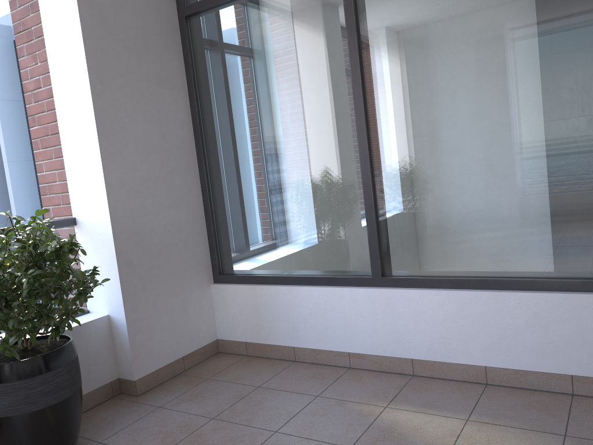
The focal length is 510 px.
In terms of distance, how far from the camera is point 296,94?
3127mm

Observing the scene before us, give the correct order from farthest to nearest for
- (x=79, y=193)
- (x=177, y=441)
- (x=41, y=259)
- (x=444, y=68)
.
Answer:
1. (x=79, y=193)
2. (x=444, y=68)
3. (x=177, y=441)
4. (x=41, y=259)

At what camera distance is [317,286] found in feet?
10.5

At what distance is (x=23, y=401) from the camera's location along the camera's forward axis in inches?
87.9

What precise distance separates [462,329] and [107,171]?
2.17 metres

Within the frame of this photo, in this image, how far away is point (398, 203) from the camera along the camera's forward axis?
288 cm

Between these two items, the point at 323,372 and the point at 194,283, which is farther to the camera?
the point at 194,283

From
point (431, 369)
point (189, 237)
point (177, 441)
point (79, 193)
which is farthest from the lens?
point (189, 237)

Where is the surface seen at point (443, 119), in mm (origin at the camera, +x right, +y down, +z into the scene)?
(767, -537, 2683)

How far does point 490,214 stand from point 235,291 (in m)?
1.75

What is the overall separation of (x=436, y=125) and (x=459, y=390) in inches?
54.6

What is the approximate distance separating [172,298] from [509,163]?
218 centimetres

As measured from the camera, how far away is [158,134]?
3.31 metres

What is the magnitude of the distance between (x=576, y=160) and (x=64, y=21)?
2816 millimetres

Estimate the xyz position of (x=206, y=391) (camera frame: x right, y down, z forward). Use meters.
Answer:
(-0.53, 1.00, 3.03)

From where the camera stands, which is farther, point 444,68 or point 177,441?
point 444,68

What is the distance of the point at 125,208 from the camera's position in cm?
306

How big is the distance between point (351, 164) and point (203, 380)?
162 centimetres

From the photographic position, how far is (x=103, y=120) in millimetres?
2962

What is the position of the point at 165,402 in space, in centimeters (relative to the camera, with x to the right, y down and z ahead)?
(-75, 103, 295)

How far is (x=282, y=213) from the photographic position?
3.31 m

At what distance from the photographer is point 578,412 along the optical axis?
2.31 meters

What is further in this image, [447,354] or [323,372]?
[323,372]
